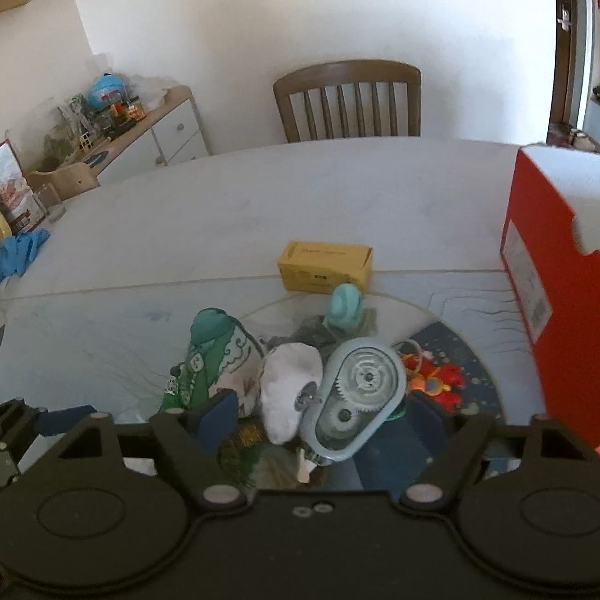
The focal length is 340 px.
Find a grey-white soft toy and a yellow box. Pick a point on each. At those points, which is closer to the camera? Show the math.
Grey-white soft toy: pixel (291, 365), depth ≈ 17.4 cm
Yellow box: pixel (314, 267), depth ≈ 27.1 cm
Comparison: 17.4 < 27.1
Closer: grey-white soft toy
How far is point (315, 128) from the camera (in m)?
1.03
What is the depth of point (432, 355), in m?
0.23
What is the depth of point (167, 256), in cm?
36.8
